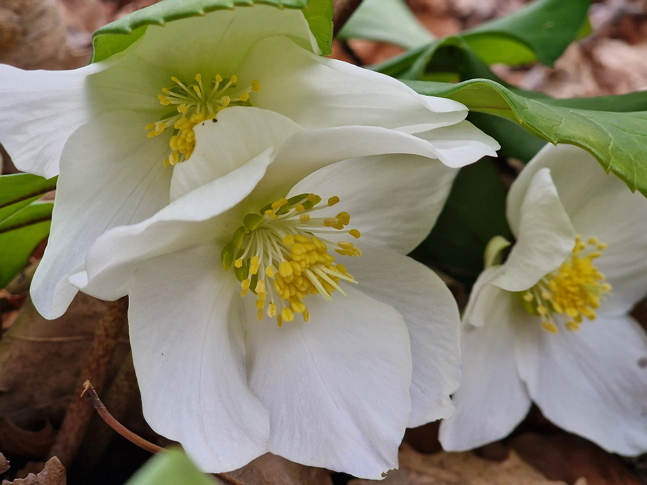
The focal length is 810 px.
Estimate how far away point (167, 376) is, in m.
0.137
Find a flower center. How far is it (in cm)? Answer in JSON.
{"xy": [289, 255], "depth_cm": 15.4}
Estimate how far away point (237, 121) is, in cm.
13.3
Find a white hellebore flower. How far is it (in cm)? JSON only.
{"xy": [286, 301], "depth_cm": 15.8}
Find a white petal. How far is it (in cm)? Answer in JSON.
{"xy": [338, 92], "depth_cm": 14.4}
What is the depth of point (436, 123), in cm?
13.9
